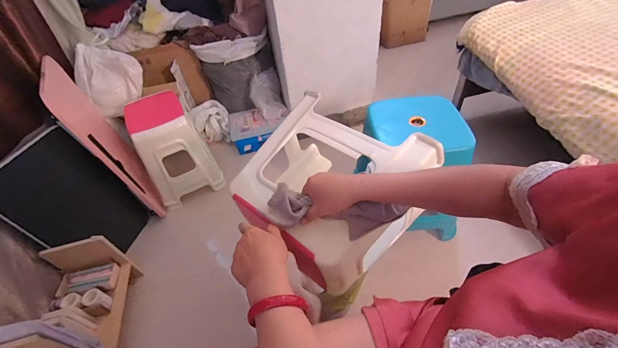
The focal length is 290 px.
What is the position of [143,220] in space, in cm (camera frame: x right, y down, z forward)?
(-64.4, 18.2, 112.7)

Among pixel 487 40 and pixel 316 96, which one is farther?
pixel 487 40

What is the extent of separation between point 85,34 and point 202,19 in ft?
1.531

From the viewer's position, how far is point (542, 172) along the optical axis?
34.1cm

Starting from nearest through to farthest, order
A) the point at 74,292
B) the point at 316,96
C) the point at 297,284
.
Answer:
the point at 297,284 < the point at 316,96 < the point at 74,292

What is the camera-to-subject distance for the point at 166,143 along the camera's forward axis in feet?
3.332

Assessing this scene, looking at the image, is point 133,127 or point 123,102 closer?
point 133,127

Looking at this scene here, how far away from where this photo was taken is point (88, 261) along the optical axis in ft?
2.882

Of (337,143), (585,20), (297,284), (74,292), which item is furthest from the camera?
(585,20)

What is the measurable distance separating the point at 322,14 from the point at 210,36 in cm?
48.8

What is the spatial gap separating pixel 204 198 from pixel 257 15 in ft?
2.578

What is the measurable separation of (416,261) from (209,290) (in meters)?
0.746

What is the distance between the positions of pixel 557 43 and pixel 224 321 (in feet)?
4.798

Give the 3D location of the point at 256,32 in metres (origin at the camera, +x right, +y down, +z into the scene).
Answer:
(-0.225, -0.604, 1.234)

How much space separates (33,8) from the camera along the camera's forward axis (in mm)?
1023

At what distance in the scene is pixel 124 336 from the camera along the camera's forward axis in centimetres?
85.7

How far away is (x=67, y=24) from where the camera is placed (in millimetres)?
1125

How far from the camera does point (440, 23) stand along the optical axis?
2027 millimetres

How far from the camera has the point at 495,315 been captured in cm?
25.4

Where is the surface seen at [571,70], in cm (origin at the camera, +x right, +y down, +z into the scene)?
(78.8, -31.1, 86.8)

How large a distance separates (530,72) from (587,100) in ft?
0.586

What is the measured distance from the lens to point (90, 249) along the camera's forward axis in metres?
0.846

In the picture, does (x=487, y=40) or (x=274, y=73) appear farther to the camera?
(x=274, y=73)
